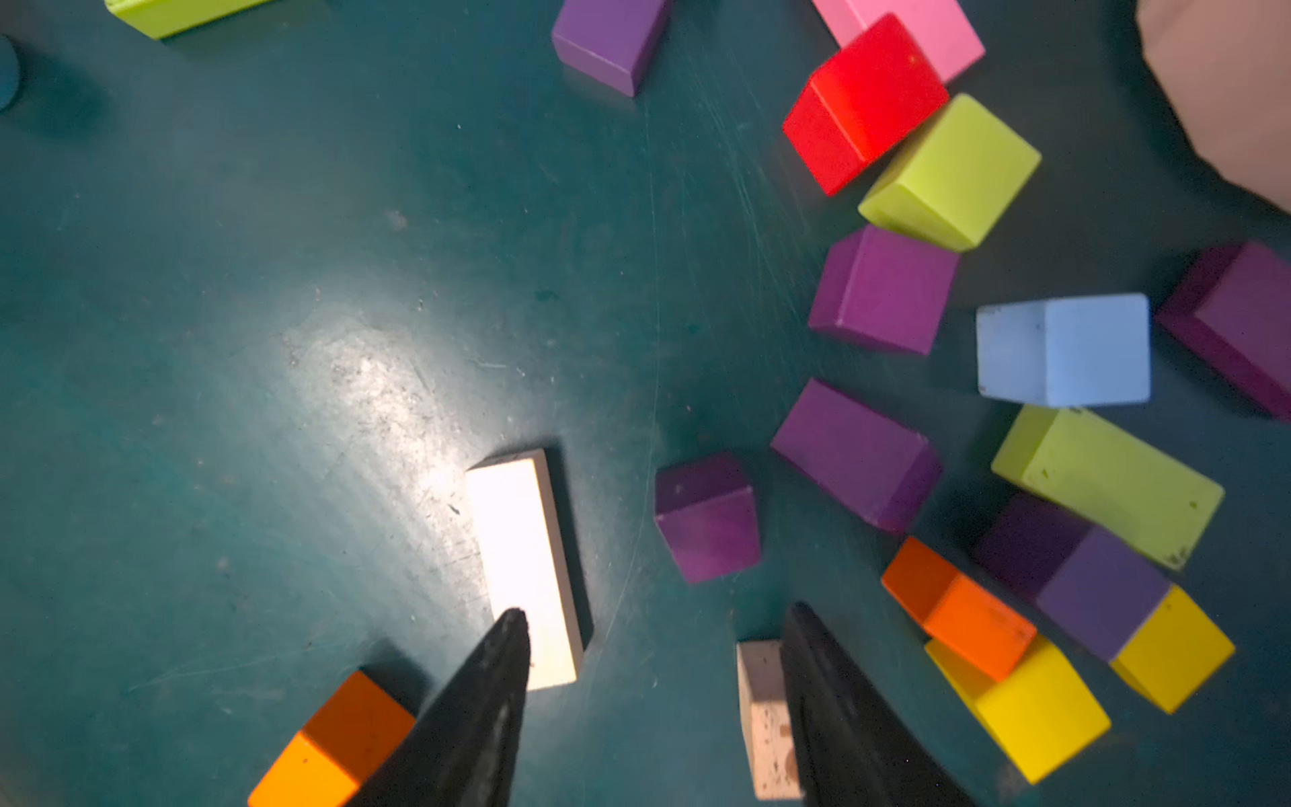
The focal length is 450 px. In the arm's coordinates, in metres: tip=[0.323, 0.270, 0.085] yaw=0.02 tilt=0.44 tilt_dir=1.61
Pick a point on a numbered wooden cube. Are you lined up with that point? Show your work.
Numbered wooden cube: pixel (766, 719)
Spot straight below the gripper: (649, 523)
Error right in the picture ~ 0.037 m
Error up in the picture ~ -0.049 m
Picture right, in the arm's axes = (cos(yaw), sin(yaw)) = (cos(0.02), sin(0.02)) = (1.000, 0.020)
Picture up, in the arm's axes = (-sin(yaw), cos(yaw)) = (-0.020, 1.000)
Move = error right * picture right + error up * picture up = 0.037 * (1.000, 0.020) + (-0.049) * (-0.020, 1.000) = (0.038, -0.048) m
Target = tip + move = (0.323, 0.270) + (0.038, -0.048) = (0.361, 0.222) m
Length of the move = sqrt(0.038**2 + (-0.048)**2) = 0.061 m
Lined up (within 0.02 m)? 0.061 >= 0.02, so no
